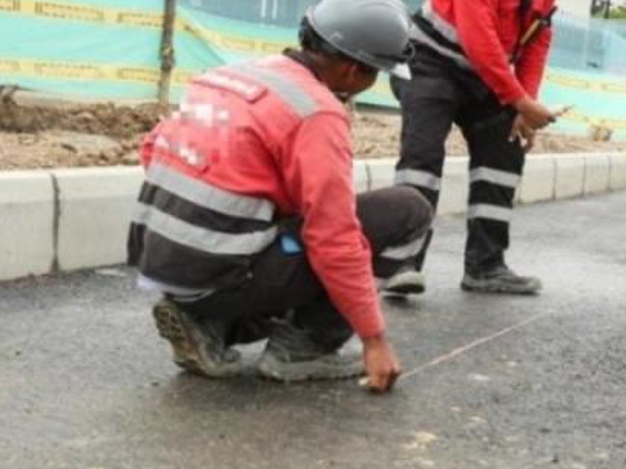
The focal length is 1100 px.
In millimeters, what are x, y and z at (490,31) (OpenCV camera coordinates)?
(770, -883, 4716)

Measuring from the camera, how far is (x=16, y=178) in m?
4.82

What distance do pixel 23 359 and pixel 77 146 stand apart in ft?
10.6

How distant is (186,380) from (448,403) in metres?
0.82

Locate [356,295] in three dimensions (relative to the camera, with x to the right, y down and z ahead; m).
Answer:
(0.12, 0.17, 3.05)

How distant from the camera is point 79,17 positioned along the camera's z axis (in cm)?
958

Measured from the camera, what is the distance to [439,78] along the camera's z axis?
16.2ft

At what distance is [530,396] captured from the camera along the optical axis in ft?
11.0

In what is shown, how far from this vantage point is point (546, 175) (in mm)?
9874

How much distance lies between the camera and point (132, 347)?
381 centimetres

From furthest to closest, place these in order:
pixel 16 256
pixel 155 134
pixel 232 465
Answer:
1. pixel 16 256
2. pixel 155 134
3. pixel 232 465

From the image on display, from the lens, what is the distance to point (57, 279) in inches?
192

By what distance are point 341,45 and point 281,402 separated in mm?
1062

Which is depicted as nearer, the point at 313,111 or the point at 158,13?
the point at 313,111

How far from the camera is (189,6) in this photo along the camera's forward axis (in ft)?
36.9

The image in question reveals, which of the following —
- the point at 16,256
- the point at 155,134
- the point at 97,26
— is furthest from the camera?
the point at 97,26

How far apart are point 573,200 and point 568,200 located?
0.06 m

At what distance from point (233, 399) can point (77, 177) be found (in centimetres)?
220

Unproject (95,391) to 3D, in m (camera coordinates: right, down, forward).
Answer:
(-0.64, 0.46, 3.26)

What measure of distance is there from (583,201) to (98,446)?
26.4 ft

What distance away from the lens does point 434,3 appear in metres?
5.02

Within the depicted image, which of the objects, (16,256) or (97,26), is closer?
(16,256)
